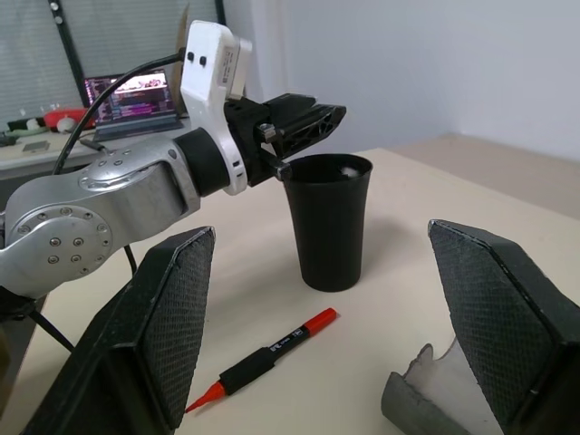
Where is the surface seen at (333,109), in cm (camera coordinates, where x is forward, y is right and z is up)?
(28.8, 3.9, 8.7)

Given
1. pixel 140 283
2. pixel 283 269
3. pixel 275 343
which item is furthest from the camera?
pixel 283 269

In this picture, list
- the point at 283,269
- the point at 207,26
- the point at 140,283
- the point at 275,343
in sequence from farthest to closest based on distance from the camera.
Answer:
the point at 283,269, the point at 275,343, the point at 207,26, the point at 140,283

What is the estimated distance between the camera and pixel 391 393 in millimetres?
212

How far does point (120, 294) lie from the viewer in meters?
0.066

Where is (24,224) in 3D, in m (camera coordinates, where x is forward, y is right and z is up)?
(0.192, -0.142, -0.004)

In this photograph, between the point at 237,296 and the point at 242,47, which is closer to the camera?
the point at 242,47

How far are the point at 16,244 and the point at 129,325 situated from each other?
7.06 inches

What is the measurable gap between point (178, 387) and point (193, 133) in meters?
0.201

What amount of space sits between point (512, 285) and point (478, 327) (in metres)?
0.014

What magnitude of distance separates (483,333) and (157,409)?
0.217ft

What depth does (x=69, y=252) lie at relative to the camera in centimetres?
20.7

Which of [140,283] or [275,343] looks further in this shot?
[275,343]

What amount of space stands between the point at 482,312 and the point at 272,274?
0.309 m

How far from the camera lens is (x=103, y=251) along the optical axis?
0.219 metres

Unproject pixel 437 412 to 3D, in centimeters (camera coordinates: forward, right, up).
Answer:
(19.0, 8.1, -10.5)

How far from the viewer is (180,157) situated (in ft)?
0.757

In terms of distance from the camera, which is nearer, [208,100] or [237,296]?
[208,100]

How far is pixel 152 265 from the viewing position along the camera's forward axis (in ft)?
0.238

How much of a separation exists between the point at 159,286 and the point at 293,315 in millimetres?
263

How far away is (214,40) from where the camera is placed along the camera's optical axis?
0.210 m

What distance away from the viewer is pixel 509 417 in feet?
0.219

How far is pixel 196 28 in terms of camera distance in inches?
8.73
